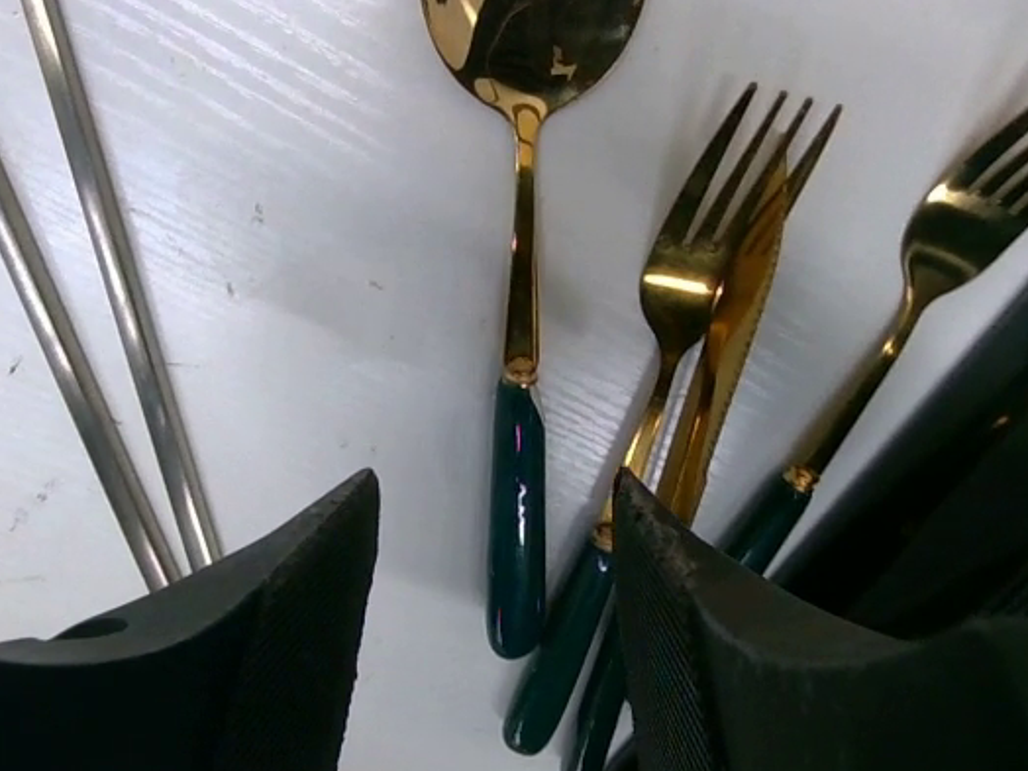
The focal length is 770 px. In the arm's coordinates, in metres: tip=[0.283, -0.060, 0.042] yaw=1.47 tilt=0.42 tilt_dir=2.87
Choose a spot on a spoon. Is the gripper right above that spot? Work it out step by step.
Spoon: at (522, 310)
Where the gripper would land: (485, 405)
Offset right in the picture ≈ 0.009 m
Offset up in the picture ≈ 0.023 m
Picture right, in the arm's axes = (cos(yaw), sin(yaw)) = (cos(1.47), sin(1.47)) = (0.101, 0.995)
Picture up, in the arm's axes = (-sin(yaw), cos(yaw)) = (-0.995, 0.101)
Move = offset right × picture right + offset up × picture up = 0.009 × (0.101, 0.995) + 0.023 × (-0.995, 0.101) = (-0.022, 0.011) m
Goal = tip + move = (0.283, -0.060) + (-0.022, 0.011) = (0.261, -0.049) m
Distance to move = √((-0.022)² + 0.011²) = 0.025 m
Lined up (within 0.02 m)? 0.025 ≥ 0.02, so no
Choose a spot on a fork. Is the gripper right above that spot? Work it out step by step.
Fork: at (683, 293)
Where the gripper would land: (485, 405)
Offset right in the picture ≈ 0.043 m
Offset up in the picture ≈ 0.028 m
Picture right, in the arm's axes = (cos(yaw), sin(yaw)) = (cos(1.47), sin(1.47)) = (0.101, 0.995)
Picture up, in the arm's axes = (-sin(yaw), cos(yaw)) = (-0.995, 0.101)
Move = offset right × picture right + offset up × picture up = 0.043 × (0.101, 0.995) + 0.028 × (-0.995, 0.101) = (-0.024, 0.046) m
Goal = tip + move = (0.283, -0.060) + (-0.024, 0.046) = (0.259, -0.014) m
Distance to move = √((-0.024)² + 0.046²) = 0.052 m
Lined up (within 0.02 m)? 0.052 ≥ 0.02, so no
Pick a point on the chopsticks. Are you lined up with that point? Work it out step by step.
Chopsticks: at (112, 252)
Where the gripper would land: (485, 405)
Offset right in the picture ≈ -0.076 m
Offset up in the picture ≈ 0.038 m
Picture right, in the arm's axes = (cos(yaw), sin(yaw)) = (cos(1.47), sin(1.47)) = (0.101, 0.995)
Picture up, in the arm's axes = (-sin(yaw), cos(yaw)) = (-0.995, 0.101)
Move = offset right × picture right + offset up × picture up = -0.076 × (0.101, 0.995) + 0.038 × (-0.995, 0.101) = (-0.045, -0.072) m
Goal = tip + move = (0.283, -0.060) + (-0.045, -0.072) = (0.238, -0.132) m
Distance to move = √((-0.045)² + (-0.072)²) = 0.085 m
Lined up (within 0.02 m)? 0.085 ≥ 0.02, so no
